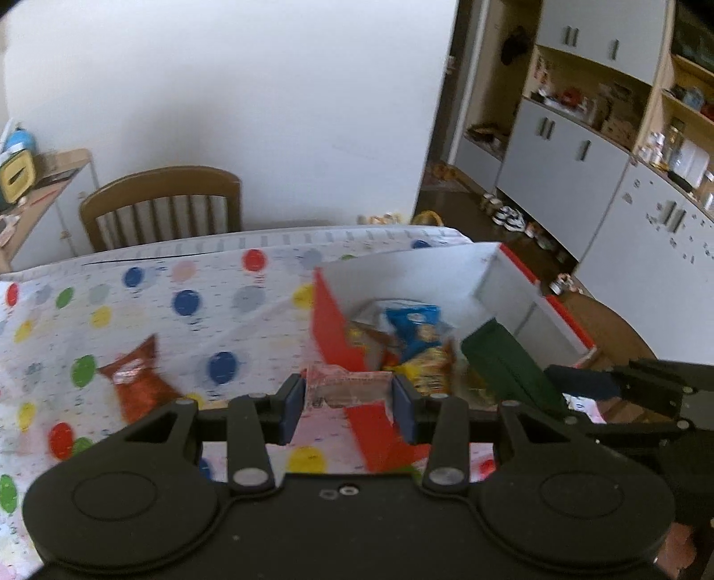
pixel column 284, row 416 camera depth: 10 cm
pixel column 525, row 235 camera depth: 214 cm
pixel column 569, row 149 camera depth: 155 cm
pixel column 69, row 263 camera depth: 44 cm
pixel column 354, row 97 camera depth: 96 cm
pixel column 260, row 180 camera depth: 109 cm
